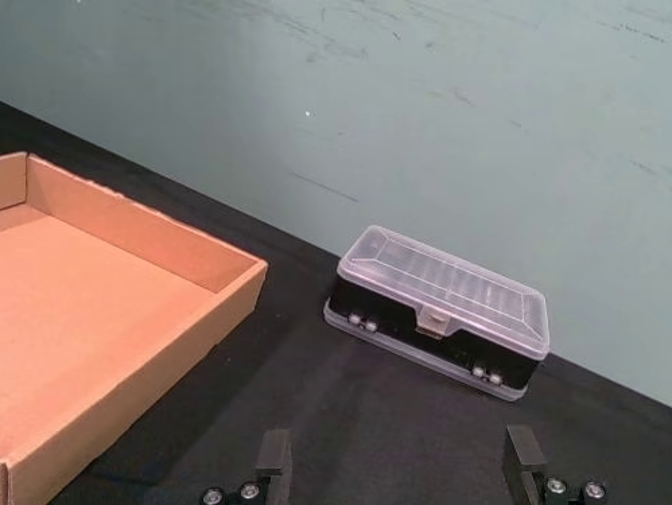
How far does pixel (0, 70) lie from the point of view of this shot? Measure in cm. Format: JSON

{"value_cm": 92.2}

Which is further off, pixel (55, 19) or pixel (669, 445)? Format: JSON

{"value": "pixel (55, 19)"}

How far back from the lens is pixel (138, 298)? Measure in cm. Format: JSON

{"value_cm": 34.6}

What's farther from the viewpoint: pixel (373, 383) or pixel (244, 193)? Format: JSON

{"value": "pixel (244, 193)"}

